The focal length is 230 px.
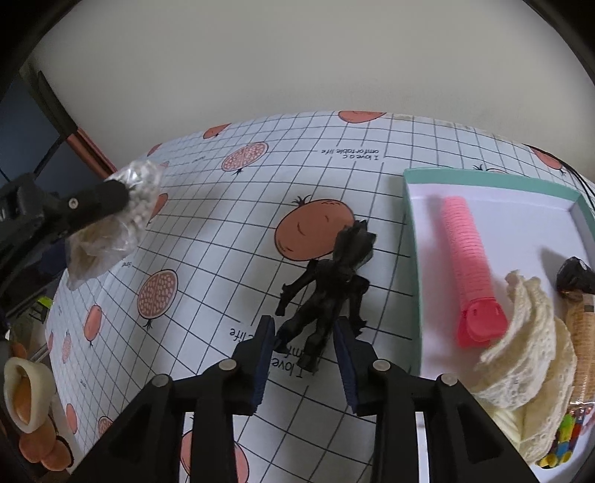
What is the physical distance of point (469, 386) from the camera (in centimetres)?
9.9

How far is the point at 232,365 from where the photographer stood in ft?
0.24

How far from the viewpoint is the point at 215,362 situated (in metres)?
0.16

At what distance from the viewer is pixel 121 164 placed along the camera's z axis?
910mm

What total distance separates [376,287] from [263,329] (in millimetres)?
89

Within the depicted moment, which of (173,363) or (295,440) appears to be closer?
(295,440)

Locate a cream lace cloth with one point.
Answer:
(528, 353)

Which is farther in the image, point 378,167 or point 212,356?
point 378,167

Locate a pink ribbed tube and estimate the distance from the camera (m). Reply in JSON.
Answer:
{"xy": [469, 260], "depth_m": 0.115}

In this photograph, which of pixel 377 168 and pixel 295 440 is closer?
pixel 295 440

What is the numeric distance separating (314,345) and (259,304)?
63 millimetres

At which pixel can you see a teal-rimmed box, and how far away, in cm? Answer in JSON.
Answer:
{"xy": [483, 177], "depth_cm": 13.8}

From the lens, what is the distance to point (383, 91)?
265 mm

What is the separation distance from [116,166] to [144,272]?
134.0 cm

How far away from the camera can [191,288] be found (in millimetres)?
204

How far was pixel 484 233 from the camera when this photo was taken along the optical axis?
140 mm

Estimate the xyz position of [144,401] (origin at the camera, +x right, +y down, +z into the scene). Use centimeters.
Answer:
(-5.1, 4.5, 5.1)

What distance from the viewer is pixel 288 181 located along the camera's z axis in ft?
0.78

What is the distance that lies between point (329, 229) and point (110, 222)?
161 mm

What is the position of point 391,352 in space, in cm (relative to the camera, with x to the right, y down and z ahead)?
(5.7, 5.8, 13.0)
